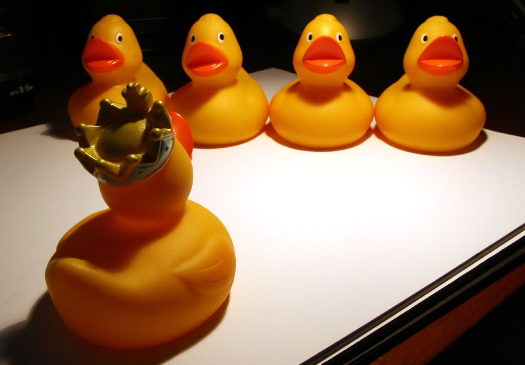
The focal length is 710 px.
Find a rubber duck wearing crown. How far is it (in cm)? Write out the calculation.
Position in the image: (140, 236)
Edges: (136, 83), (140, 347)
Size in pixels = sqrt((140 - 136)**2 + (347 - 83)**2) = 264 px
True size ~ 10.5 cm
Depth = focal length * true size / size in pixels = 710 * 10.5 / 264 = 28.2 cm
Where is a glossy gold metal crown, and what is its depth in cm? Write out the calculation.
Position in the image: (126, 138)
Edges: (90, 172), (162, 103)
Size in pixels = sqrt((162 - 90)**2 + (172 - 103)**2) = 100 px
True size ~ 3.8 cm
Depth = focal length * true size / size in pixels = 710 * 3.8 / 100 = 27.0 cm
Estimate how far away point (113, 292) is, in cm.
27.9
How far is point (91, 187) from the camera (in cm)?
41.3
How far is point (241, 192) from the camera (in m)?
0.41
